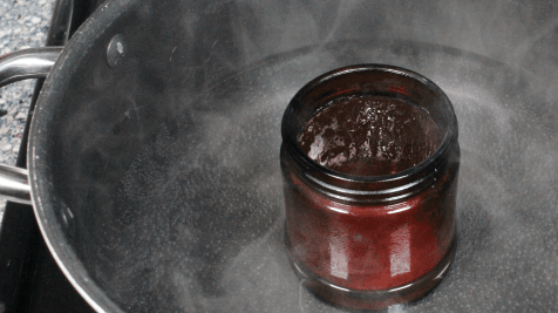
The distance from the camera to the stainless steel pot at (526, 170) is 621 millimeters.
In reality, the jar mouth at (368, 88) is 79 millimeters wide.
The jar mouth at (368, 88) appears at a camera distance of 556 millimeters.
